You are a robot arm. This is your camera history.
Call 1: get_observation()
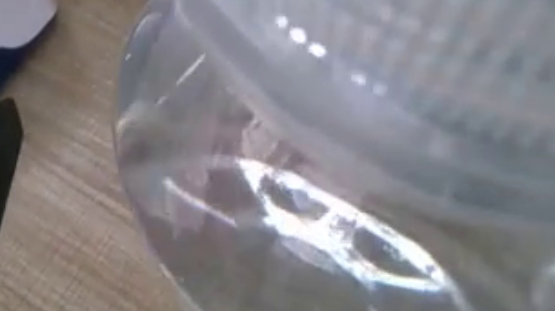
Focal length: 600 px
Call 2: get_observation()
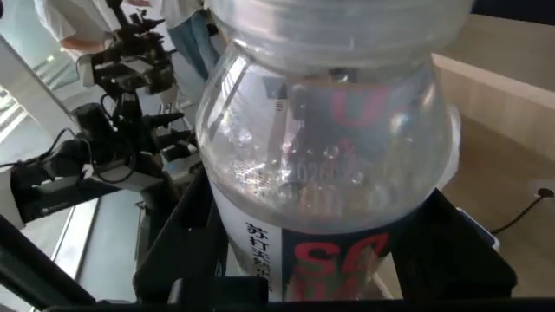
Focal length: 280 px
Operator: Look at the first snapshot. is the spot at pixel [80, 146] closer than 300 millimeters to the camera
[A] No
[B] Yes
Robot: B
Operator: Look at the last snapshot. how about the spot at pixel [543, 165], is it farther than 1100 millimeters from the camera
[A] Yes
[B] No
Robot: B
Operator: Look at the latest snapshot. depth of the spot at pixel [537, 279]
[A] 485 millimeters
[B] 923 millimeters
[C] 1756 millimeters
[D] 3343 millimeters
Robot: A
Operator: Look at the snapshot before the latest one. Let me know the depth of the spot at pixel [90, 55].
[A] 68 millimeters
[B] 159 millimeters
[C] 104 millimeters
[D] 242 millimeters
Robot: D
